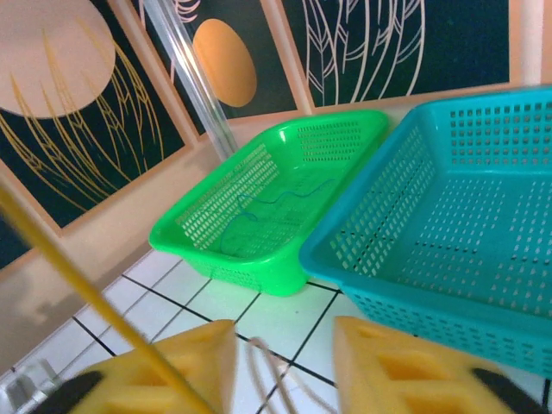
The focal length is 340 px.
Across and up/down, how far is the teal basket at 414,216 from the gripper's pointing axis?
17.7 cm to the right; 13.2 cm down

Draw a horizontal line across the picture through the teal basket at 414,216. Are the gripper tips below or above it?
below

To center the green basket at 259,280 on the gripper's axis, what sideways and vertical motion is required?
2.2 cm to the left; 17.9 cm down

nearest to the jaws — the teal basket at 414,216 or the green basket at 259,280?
green basket

